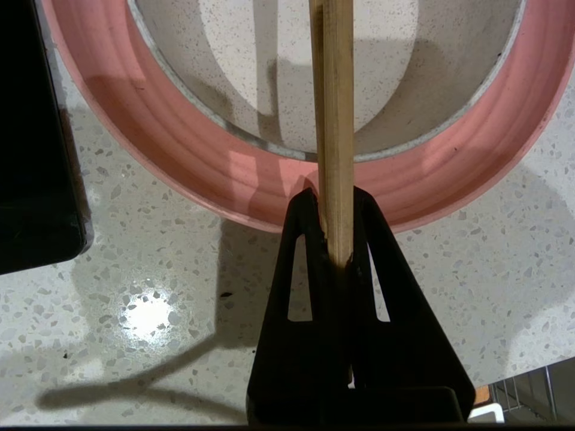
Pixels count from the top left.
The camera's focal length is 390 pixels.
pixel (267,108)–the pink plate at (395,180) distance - 6.1 cm.
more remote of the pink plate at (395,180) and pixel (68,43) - The pink plate at (395,180).
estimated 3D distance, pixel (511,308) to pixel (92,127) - 20.0 cm.
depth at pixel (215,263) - 16.2 cm.
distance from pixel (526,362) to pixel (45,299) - 21.0 cm.
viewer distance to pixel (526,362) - 17.6 cm.
